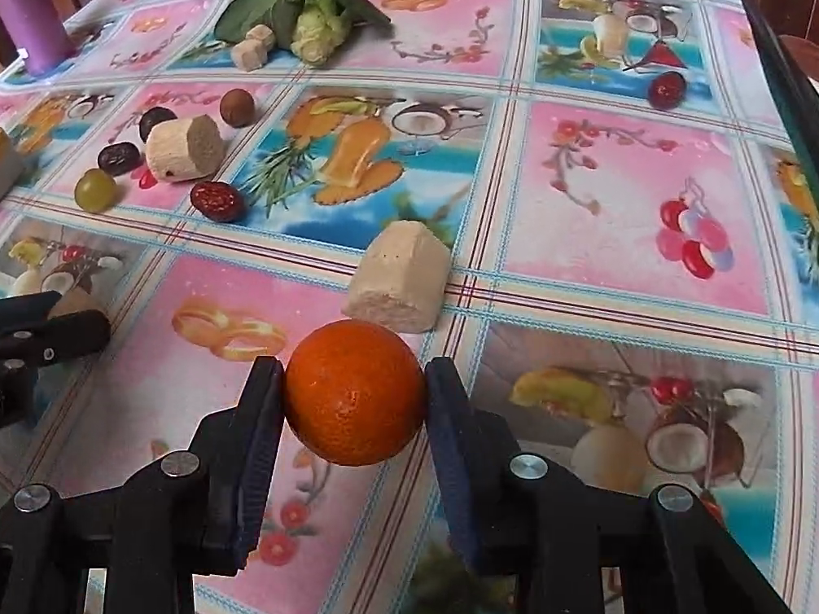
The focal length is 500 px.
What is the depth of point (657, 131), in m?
0.23
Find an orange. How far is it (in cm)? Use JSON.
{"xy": [354, 394], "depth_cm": 10.4}
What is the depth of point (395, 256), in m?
0.17
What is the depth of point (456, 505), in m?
0.08
